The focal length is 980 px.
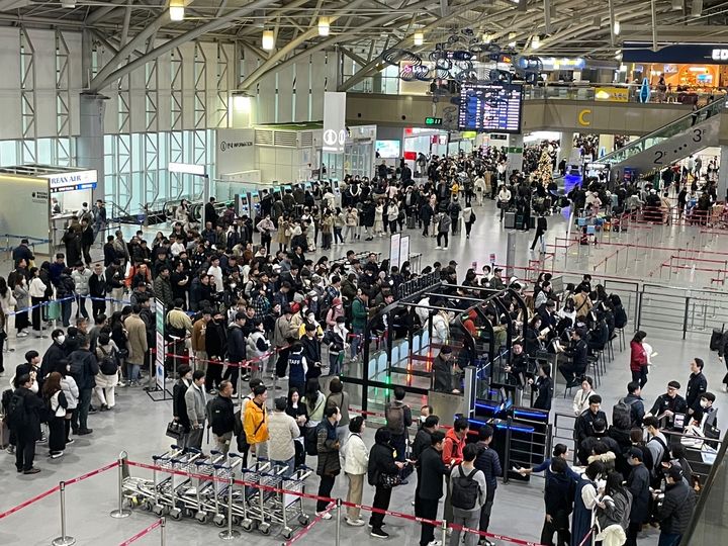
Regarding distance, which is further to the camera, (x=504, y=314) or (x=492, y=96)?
(x=492, y=96)

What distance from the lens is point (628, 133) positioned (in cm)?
4100

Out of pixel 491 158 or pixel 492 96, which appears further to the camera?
pixel 491 158

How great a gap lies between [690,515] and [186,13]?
23160 mm

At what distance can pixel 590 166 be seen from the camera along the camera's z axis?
137 feet

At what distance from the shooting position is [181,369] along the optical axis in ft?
37.5

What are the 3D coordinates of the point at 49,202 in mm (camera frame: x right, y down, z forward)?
(-7697, -1717, 23844)

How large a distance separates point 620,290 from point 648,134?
63.9ft

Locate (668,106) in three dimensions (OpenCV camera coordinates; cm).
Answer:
(1250, -682, 4000)

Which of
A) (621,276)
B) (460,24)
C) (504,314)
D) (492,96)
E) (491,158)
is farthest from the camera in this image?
(491,158)

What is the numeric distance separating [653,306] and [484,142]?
133 feet

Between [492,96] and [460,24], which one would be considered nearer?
[492,96]

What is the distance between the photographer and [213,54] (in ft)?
113

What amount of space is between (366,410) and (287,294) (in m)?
3.91

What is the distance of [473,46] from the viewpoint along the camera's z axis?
26781 millimetres

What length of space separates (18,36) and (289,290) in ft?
44.8

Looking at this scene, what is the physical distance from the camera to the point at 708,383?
16.4m

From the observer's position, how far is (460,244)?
28.8 m

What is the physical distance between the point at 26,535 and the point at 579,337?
29.0 feet

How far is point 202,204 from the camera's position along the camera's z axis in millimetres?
31109

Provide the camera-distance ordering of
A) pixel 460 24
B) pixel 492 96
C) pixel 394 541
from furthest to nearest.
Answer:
pixel 460 24 > pixel 492 96 > pixel 394 541

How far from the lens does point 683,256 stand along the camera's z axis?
88.8 feet

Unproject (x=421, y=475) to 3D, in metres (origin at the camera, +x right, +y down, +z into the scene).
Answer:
(0.58, 2.07, 9.96)
